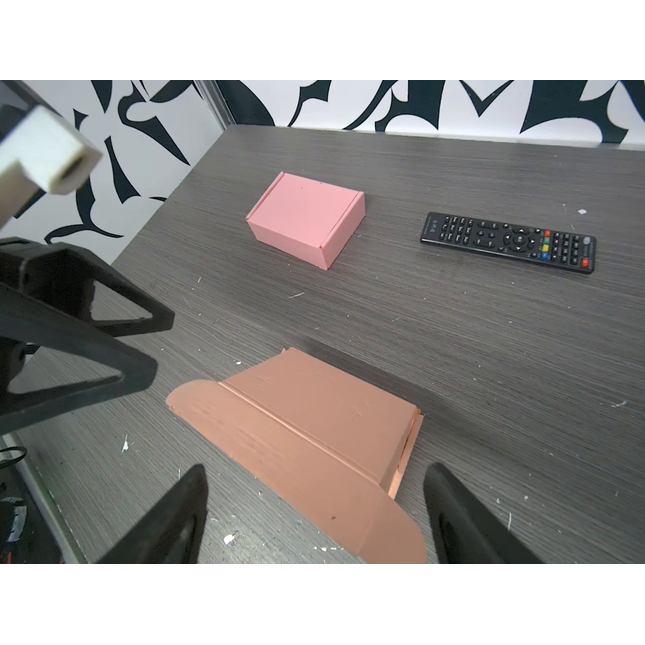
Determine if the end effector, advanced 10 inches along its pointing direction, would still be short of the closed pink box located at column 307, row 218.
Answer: yes
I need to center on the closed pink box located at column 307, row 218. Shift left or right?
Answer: left
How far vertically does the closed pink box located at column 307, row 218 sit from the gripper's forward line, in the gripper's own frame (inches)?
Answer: 1.2 up
